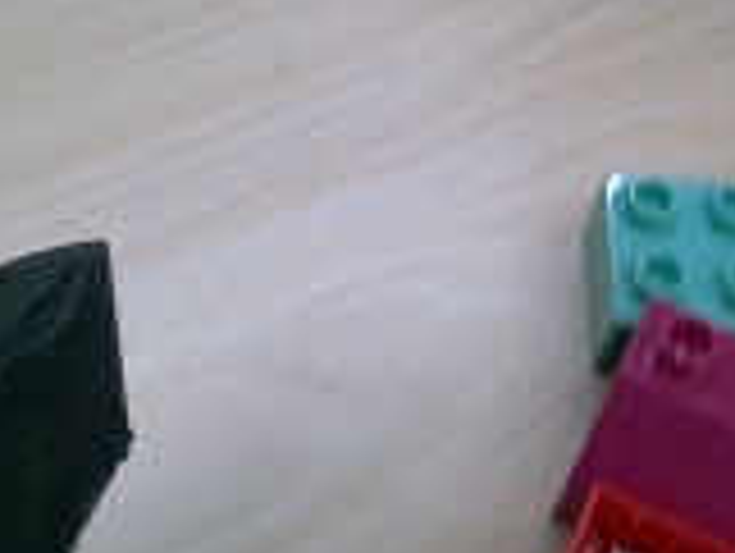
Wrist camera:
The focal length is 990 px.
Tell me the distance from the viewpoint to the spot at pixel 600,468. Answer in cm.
Approximately 15.8 cm.

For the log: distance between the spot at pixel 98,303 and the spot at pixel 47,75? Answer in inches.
Approximately 5.7 in.

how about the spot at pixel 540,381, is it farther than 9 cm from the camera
Yes.

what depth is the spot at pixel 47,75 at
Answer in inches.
Approximately 8.7 in.

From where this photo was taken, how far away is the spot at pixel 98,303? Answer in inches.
Approximately 3.5 in.

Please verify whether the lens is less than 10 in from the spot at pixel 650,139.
Yes.

